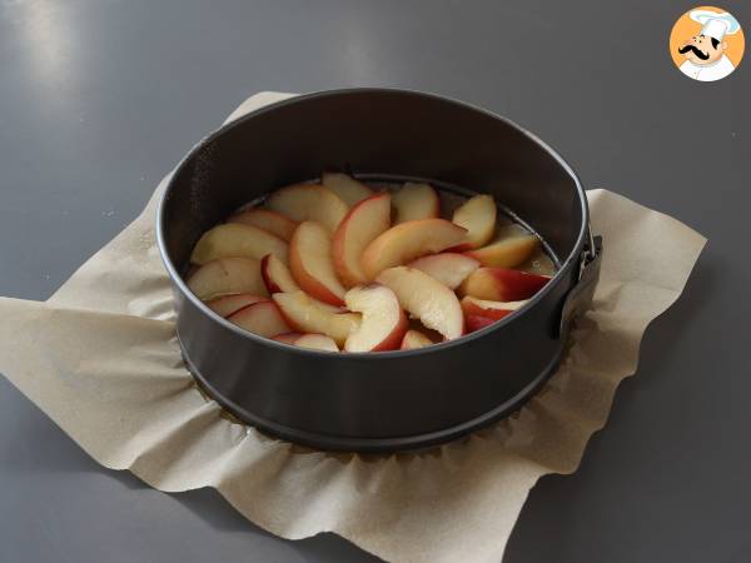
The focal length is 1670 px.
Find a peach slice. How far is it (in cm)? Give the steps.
Position in the image: (409, 244)
Opposite edges: (361, 262), (459, 227)
Apparent span = sqrt((459 - 361)^2 + (262 - 227)^2) = 104 px
True span ≈ 5.6 cm
Distance = focal length * true span / apparent span = 1670 * 5.6 / 104 = 89.9 cm
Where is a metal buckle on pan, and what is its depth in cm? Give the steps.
Position in the image: (583, 284)
Opposite edges: (563, 339), (598, 237)
Apparent span = sqrt((598 - 563)^2 + (339 - 237)^2) = 108 px
True span ≈ 5.3 cm
Distance = focal length * true span / apparent span = 1670 * 5.3 / 108 = 82.0 cm
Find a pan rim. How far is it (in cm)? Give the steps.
Position in the image: (389, 353)
Opposite edges: (157, 229), (585, 229)
Apparent span = 585 - 157 = 428 px
True span ≈ 20.4 cm
Distance = focal length * true span / apparent span = 1670 * 20.4 / 428 = 79.6 cm
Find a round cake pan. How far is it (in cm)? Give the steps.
Position in the image: (379, 378)
Opposite edges: (169, 269), (597, 265)
Apparent span = sqrt((597 - 169)^2 + (269 - 265)^2) = 428 px
True span ≈ 21.1 cm
Distance = focal length * true span / apparent span = 1670 * 21.1 / 428 = 82.3 cm
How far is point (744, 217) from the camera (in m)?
0.94
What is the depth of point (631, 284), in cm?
89.4
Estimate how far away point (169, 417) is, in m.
0.82
